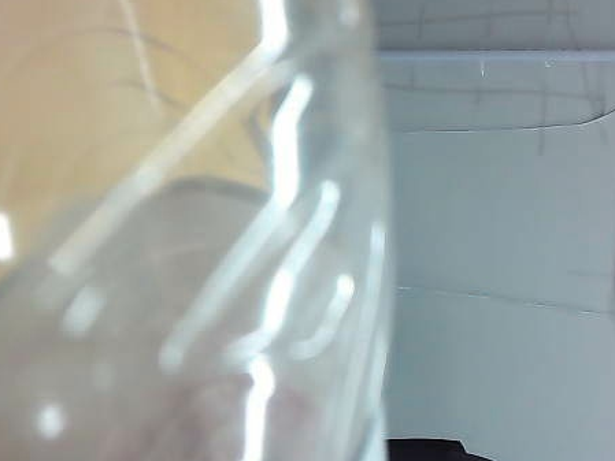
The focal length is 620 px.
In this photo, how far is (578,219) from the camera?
1.607 meters

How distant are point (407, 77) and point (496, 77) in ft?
0.721

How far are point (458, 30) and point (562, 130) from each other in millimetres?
361

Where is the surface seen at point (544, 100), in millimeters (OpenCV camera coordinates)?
(586, -322, 1594)

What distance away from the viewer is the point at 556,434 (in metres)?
1.673

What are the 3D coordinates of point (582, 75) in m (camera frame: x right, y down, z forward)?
(0.668, -0.375, 1.569)

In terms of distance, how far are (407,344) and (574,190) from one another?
0.579 metres

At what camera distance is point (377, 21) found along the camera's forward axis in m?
1.660

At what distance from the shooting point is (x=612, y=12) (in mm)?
1535

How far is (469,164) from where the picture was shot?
1648 mm

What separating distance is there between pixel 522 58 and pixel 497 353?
0.760 meters

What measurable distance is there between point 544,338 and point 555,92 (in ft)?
2.057

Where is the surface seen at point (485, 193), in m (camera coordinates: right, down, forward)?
(0.461, -0.095, 1.646)

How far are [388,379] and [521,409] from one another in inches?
13.93

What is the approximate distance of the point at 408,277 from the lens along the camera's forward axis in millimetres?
1702

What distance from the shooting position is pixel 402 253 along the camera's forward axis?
170.2 centimetres

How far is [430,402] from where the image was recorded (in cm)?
171.4

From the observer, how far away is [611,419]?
64.92 inches
